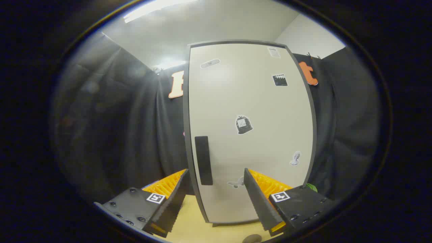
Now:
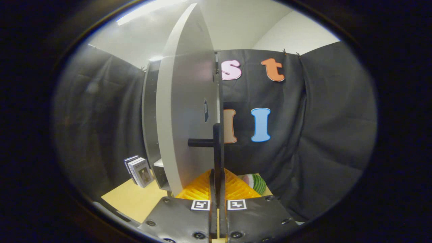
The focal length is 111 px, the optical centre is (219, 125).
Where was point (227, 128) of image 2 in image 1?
hidden
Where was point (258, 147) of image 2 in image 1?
hidden
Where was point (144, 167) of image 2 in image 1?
hidden
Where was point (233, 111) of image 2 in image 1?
hidden
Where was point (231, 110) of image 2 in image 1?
hidden
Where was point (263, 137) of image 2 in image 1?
hidden
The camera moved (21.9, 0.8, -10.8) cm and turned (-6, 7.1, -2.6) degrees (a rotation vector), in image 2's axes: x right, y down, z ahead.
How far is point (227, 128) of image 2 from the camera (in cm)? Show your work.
Match in image 1: hidden, so can't triangulate
Depth ≈ 84.4 cm
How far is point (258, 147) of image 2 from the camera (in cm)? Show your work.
Match in image 1: hidden, so can't triangulate
Depth ≈ 84.9 cm
